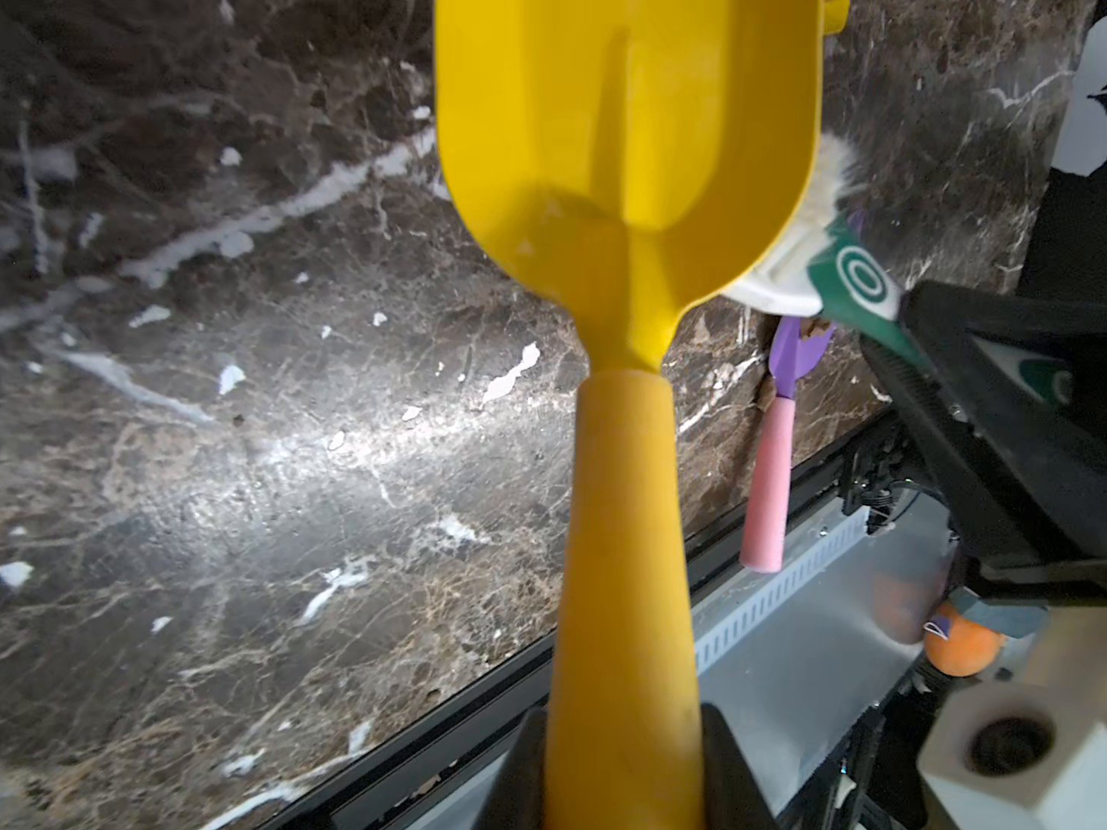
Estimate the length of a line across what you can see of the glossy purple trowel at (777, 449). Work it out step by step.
Real size ≈ 14.2 cm
Opposite edges: (751, 569), (802, 338)
Apparent size = √((802 - 751)² + (569 - 338)²) = 237 px
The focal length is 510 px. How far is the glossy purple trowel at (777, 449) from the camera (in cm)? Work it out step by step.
Depth = focal length × real size / apparent size = 510 × 14.2 / 237 = 30.6 cm
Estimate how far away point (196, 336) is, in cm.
14.2
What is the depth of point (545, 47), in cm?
9.2
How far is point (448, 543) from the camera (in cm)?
21.6
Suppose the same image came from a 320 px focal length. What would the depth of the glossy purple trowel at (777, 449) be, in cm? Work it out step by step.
Depth = focal length × real size / apparent size = 320 × 14.2 / 237 = 19.2 cm
